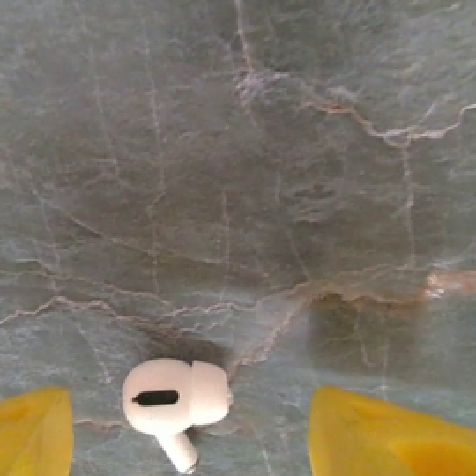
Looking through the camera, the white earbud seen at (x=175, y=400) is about 10 centimeters away.
